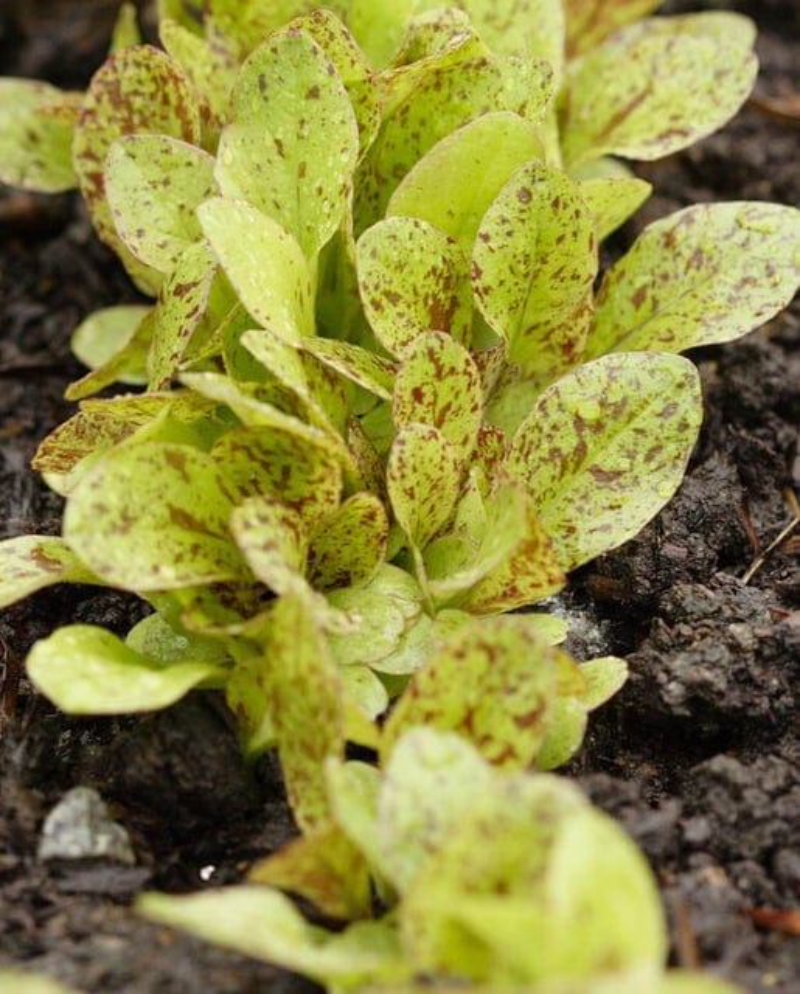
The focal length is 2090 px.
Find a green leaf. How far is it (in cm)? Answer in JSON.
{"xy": [280, 932], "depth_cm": 27.5}
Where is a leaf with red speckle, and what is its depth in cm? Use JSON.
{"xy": [120, 114], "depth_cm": 39.4}
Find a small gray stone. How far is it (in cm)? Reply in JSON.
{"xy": [84, 830], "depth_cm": 32.3}
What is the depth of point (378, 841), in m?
0.29
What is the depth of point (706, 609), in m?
0.35
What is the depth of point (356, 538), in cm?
33.6
